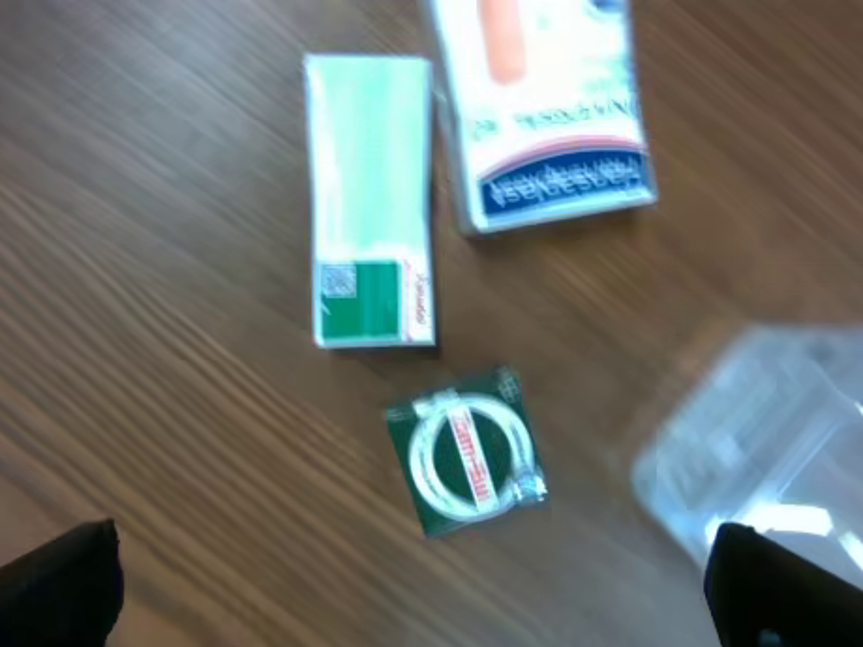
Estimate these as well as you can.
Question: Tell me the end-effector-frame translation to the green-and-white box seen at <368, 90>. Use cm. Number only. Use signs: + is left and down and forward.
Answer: [2.1, -5.4, 20.1]

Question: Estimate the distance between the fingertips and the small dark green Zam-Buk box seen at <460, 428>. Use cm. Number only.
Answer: 17.7

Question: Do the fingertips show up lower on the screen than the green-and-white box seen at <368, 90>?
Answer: yes

